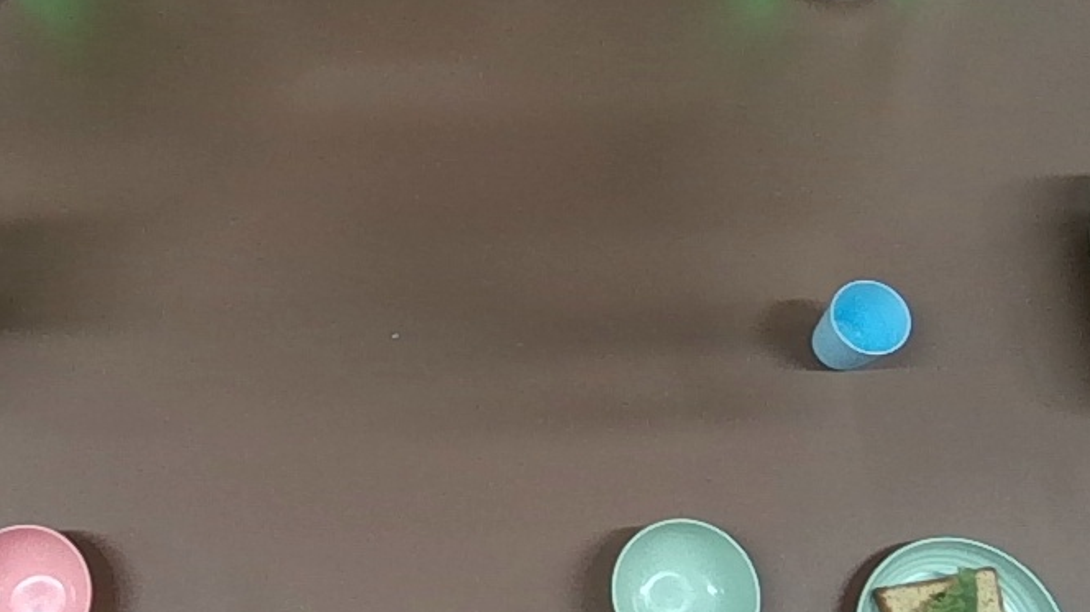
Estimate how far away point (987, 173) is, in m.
1.177
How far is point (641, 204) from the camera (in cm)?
116.8
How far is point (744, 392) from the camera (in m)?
1.093
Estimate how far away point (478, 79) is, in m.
1.224
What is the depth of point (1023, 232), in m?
1.152
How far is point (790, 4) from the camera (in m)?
1.258
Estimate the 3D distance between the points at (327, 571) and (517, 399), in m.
0.259
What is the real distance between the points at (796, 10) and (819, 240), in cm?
29.9
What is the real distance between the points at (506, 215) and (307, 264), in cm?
22.4
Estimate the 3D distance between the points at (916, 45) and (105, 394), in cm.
99.0
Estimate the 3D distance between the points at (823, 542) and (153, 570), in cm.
65.4
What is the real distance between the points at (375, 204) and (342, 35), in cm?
21.6
